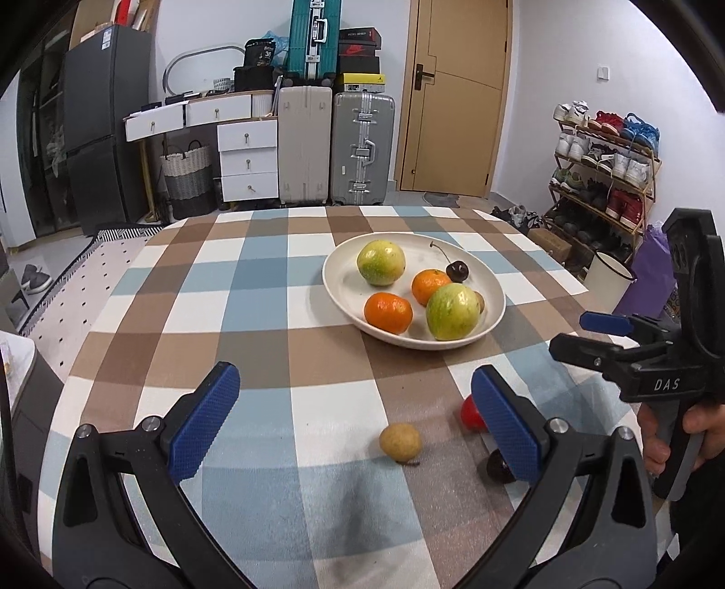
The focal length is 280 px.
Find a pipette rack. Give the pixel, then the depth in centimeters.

I'd need a view that shows the pipette rack, and this one doesn't.

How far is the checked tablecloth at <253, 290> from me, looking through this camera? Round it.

37 cm

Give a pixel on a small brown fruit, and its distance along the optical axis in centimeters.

<400, 441>, 19 cm

